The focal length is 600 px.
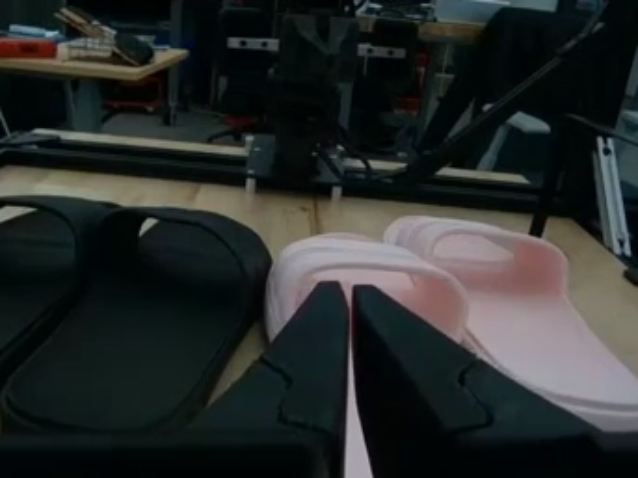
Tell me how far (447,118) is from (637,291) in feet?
6.646

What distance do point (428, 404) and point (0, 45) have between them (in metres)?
2.234

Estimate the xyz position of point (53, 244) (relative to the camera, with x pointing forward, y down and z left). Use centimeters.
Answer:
(39.2, 0.4, 17.7)

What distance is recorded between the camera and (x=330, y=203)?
0.744 metres

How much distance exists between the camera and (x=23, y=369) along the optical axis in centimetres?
26.9

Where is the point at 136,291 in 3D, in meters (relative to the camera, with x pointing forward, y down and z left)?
(0.352, 0.031, 0.108)

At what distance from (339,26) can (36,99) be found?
2187 mm

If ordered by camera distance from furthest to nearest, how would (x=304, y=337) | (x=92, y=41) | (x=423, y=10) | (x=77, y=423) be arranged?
1. (x=423, y=10)
2. (x=92, y=41)
3. (x=77, y=423)
4. (x=304, y=337)

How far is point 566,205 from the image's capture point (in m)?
0.787

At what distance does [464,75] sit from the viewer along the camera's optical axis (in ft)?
8.117

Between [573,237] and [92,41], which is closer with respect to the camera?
[573,237]

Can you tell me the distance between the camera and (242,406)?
64 mm

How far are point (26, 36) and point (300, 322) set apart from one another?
2.542 m

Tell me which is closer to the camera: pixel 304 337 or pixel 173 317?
pixel 304 337

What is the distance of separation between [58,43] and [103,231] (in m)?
2.020

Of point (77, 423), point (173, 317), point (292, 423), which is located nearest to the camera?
point (292, 423)

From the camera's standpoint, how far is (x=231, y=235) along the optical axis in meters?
0.411

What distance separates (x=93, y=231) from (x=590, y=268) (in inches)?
20.33

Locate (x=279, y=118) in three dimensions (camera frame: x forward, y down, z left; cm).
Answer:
(73.4, -14.9, 4.9)

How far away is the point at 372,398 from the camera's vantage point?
0.090m

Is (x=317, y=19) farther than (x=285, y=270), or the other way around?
(x=317, y=19)

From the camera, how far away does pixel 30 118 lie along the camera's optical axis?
2367 millimetres

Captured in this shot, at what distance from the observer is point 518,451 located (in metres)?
0.047
